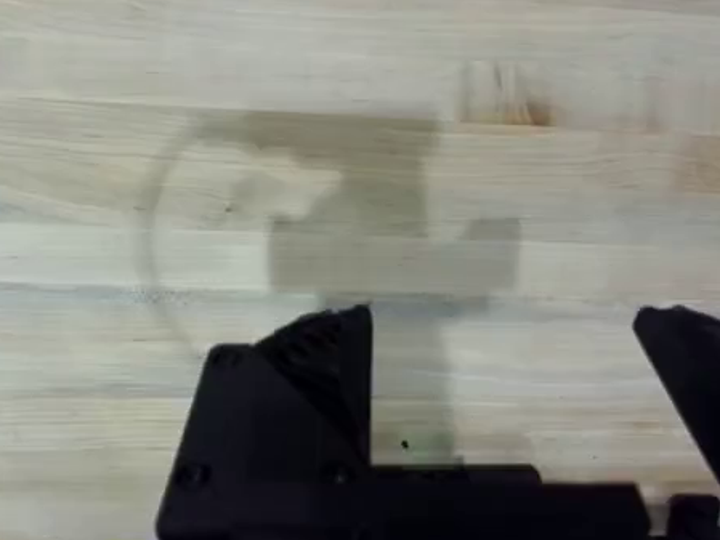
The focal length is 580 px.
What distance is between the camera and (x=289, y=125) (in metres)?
0.447

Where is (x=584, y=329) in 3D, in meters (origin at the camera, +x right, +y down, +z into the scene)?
(0.190, 0.050, 0.489)

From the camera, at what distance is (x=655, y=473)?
0.515 m

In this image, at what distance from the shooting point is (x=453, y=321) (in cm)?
48.1

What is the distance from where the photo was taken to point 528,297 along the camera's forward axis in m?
0.482

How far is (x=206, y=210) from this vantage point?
454mm

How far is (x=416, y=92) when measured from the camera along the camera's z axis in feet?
1.473

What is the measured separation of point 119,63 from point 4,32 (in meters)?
0.081

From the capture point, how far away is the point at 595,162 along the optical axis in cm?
46.7

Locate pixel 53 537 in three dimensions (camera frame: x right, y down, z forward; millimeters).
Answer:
(-254, 222, 487)

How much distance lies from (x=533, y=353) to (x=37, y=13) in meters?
0.458

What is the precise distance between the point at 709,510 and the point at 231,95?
0.541m

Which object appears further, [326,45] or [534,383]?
[534,383]

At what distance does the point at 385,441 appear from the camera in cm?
49.4

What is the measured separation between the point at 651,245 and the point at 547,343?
0.388 feet

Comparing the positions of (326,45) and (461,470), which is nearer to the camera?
(326,45)

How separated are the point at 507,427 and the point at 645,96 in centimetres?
29.3

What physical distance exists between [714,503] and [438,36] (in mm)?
473

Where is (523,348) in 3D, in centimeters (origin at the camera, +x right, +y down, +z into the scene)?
(13.8, 6.6, 48.9)

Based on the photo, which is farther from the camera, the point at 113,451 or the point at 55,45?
the point at 113,451

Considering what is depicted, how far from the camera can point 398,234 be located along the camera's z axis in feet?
1.530
